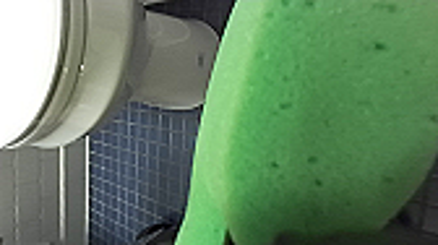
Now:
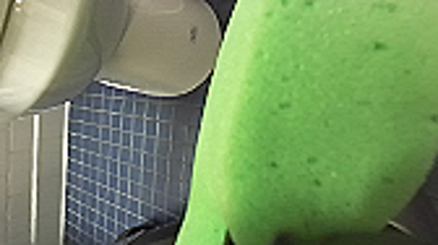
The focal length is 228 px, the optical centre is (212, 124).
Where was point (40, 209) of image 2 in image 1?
[68, 210]
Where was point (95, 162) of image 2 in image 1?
[115, 168]
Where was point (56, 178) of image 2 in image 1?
[80, 182]
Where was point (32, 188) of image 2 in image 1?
[60, 192]
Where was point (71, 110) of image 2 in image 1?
hidden
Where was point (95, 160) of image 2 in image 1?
[115, 165]
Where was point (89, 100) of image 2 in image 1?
hidden
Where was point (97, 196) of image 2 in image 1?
[118, 198]
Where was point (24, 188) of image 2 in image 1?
[54, 192]
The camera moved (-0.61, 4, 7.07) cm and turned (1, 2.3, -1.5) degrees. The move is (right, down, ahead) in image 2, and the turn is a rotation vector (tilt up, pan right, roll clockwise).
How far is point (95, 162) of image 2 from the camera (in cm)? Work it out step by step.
Same point in image 1: (115, 168)
Lens distortion: small
Corrected for the turn = (115, 168) rotated by (-1, -2.3, 1.5) degrees = (102, 170)
Disparity in y = 170 - 162 = 8 px, too small to triangulate
Estimated depth ~ 79.9 cm
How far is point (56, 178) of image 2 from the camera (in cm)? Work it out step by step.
Same point in image 1: (80, 182)
Lens distortion: small
Corrected for the turn = (80, 182) rotated by (-1, -2.3, 1.5) degrees = (65, 184)
Disparity in x = 65 - 56 = 9 px, too small to triangulate
Estimated depth ~ 87.5 cm
